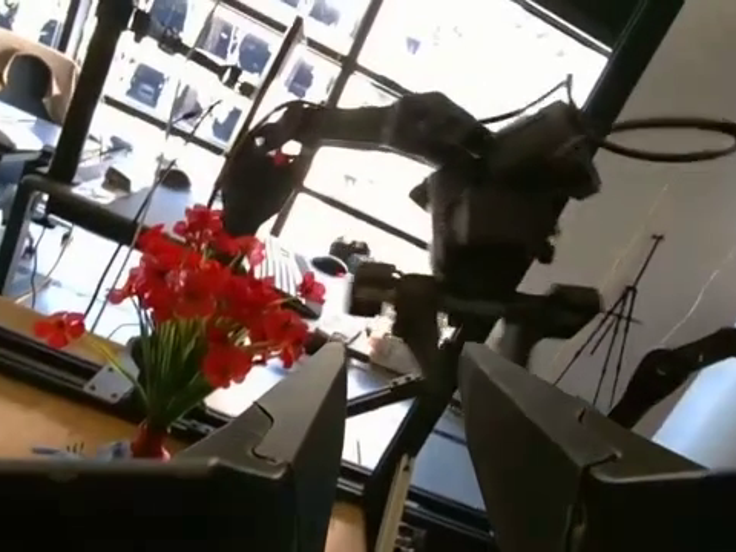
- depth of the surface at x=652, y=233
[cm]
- 325 centimeters.
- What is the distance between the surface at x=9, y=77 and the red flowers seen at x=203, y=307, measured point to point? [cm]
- 305 centimeters.
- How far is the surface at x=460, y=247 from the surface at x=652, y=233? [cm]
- 341 centimeters.
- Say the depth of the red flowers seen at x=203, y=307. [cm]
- 41 centimeters.
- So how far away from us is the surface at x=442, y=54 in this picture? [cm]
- 331 centimeters.
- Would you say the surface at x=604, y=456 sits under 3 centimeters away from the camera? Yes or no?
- No.
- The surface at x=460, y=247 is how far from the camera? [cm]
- 36 centimeters.
